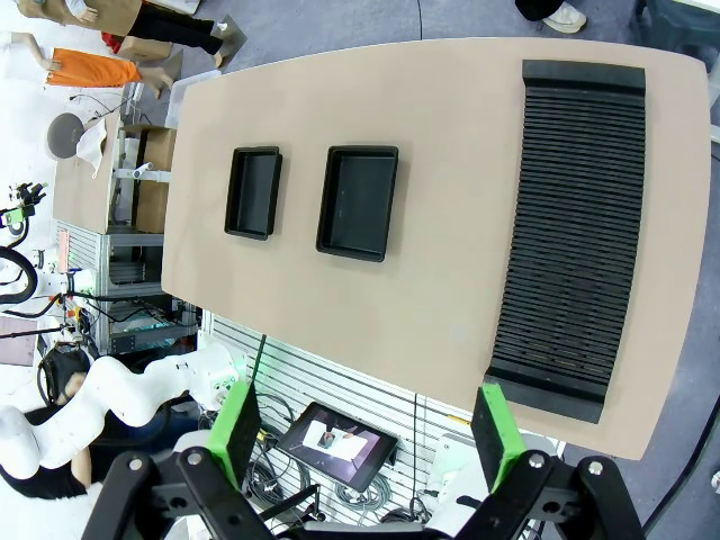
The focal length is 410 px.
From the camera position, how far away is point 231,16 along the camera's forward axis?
2173 millimetres

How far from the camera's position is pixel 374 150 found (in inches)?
25.34

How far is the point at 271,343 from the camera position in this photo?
3.385 feet

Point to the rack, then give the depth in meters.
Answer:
(575,214), 0.483 meters

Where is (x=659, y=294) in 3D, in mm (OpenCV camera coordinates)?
(405, 19, 437)

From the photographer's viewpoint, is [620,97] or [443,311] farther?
[443,311]

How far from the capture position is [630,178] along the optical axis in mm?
435

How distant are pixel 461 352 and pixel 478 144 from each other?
32.2 cm

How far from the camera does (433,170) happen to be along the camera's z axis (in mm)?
615

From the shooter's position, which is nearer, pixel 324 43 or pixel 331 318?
pixel 331 318

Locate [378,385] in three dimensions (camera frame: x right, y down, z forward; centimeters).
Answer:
(4.0, 22.9, 85.6)

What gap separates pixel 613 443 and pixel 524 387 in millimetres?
177

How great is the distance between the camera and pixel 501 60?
536mm

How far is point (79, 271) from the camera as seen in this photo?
1.684m

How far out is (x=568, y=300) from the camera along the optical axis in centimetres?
49.5

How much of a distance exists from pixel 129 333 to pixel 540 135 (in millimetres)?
2121

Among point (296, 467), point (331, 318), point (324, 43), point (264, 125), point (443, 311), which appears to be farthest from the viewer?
point (324, 43)

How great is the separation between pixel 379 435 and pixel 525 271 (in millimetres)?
514
